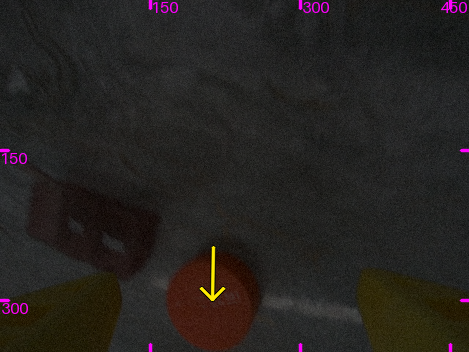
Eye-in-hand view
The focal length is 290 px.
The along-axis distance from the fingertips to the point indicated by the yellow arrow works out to 39mm.
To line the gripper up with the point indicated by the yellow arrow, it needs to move 13mm left.
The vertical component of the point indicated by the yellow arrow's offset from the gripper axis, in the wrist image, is 51mm down.
